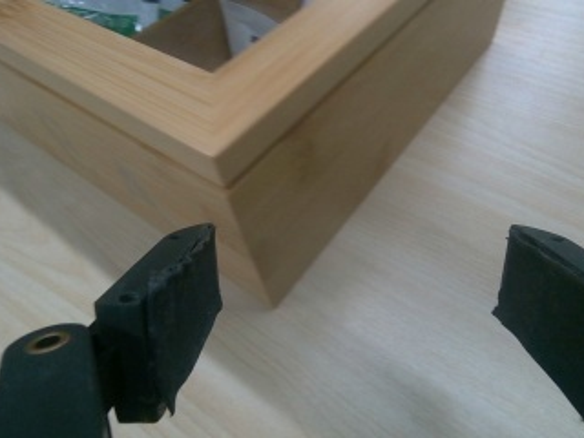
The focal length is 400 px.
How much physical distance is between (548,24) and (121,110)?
0.28m

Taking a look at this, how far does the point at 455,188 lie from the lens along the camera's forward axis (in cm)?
18.7

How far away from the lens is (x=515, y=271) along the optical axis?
0.09 m

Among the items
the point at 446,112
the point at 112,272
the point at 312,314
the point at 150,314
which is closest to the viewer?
the point at 150,314

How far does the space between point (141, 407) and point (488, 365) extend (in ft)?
0.41

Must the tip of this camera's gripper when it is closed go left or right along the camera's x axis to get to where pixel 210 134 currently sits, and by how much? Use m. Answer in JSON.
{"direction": "left", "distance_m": 0.037}

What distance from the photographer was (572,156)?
190mm

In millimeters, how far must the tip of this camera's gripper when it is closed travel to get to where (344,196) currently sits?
58

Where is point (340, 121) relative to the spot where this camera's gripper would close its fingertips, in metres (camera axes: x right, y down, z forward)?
(-0.001, -0.039, 0.021)

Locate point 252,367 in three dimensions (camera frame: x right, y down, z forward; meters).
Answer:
(-0.014, 0.056, 0.151)

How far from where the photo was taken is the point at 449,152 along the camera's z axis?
0.656 ft

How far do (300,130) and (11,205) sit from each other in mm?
177

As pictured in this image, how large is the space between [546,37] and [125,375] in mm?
303

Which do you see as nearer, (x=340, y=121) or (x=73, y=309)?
(x=340, y=121)

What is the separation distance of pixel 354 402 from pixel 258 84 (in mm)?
111

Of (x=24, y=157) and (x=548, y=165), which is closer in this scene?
(x=548, y=165)

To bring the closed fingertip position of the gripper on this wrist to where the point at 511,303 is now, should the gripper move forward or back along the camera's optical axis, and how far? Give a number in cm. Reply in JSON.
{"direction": "back", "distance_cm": 2.3}

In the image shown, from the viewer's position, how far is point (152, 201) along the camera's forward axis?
0.522 ft

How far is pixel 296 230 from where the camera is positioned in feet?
0.48

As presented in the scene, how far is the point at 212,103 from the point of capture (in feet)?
0.34

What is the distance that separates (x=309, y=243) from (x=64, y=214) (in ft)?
0.42

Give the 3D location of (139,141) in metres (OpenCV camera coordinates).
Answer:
(-0.044, -0.022, 0.118)

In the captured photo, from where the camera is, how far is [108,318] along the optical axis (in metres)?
0.06

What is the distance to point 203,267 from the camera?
0.08 metres

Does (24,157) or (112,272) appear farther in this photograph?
(24,157)

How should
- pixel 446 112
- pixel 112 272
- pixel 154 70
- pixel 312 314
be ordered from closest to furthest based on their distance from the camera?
1. pixel 154 70
2. pixel 312 314
3. pixel 112 272
4. pixel 446 112

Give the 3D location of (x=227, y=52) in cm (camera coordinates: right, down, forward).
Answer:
(-2.9, -7.6, 18.2)
